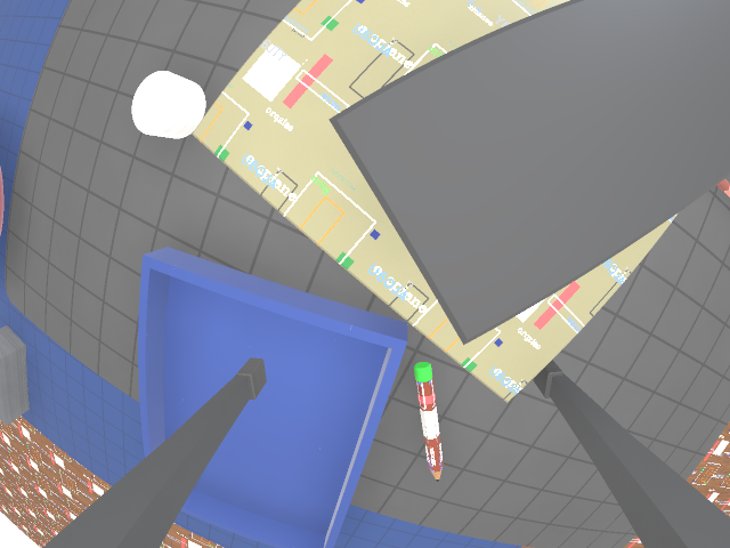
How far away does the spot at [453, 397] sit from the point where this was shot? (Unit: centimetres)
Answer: Close to 22.2 cm.
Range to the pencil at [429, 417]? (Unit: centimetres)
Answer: It's roughly 21.7 cm from the lens.
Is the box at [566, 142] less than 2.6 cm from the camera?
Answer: No.
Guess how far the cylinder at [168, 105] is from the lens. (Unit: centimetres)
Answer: Around 17.0 cm.
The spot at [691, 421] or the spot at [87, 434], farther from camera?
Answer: The spot at [87, 434] sits farther back.
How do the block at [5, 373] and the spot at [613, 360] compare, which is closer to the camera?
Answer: The spot at [613, 360], it seems.
